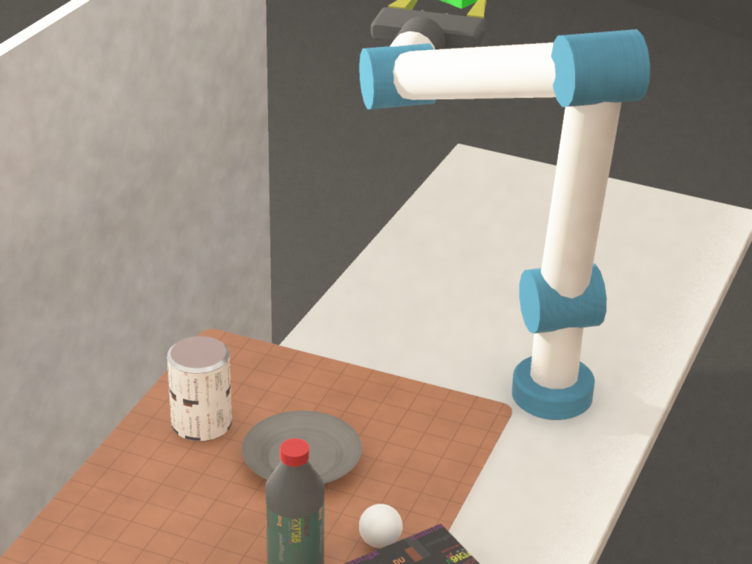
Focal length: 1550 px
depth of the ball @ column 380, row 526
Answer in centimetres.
170 cm.
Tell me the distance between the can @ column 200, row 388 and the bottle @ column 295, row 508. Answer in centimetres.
28 cm.
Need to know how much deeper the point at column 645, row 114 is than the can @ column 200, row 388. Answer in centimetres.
228 cm.
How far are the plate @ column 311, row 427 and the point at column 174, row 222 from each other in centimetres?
69 cm.
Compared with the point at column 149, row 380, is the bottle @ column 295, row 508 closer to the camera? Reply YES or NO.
YES.
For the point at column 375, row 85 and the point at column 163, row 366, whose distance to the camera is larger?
The point at column 163, row 366.
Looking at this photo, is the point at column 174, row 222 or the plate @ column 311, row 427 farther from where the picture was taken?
The point at column 174, row 222.
